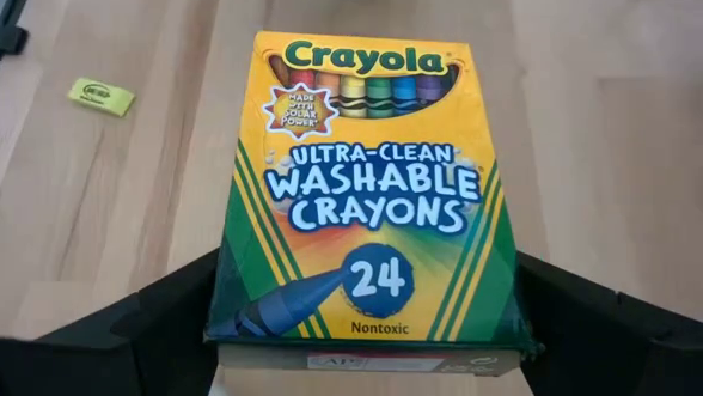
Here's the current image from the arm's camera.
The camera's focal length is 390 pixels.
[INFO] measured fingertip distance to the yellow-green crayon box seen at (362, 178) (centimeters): 3
